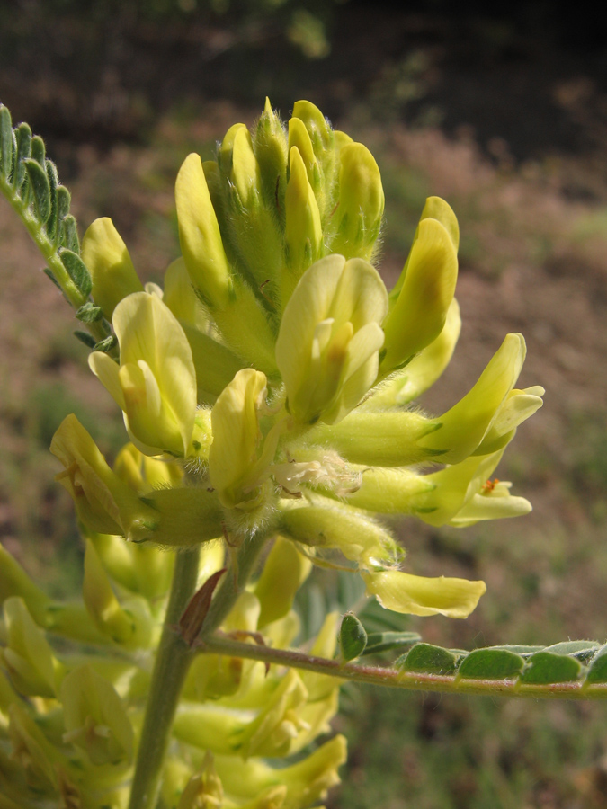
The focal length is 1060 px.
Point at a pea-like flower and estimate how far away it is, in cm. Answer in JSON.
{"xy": [150, 375], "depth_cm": 11.6}
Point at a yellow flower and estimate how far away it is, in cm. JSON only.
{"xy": [332, 338], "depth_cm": 11.9}
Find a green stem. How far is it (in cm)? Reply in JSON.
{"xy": [233, 583], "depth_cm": 13.3}
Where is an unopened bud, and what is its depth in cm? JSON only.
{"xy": [422, 296], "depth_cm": 12.4}
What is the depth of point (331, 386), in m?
0.119
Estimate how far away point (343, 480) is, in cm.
12.7
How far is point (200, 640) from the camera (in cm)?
13.5
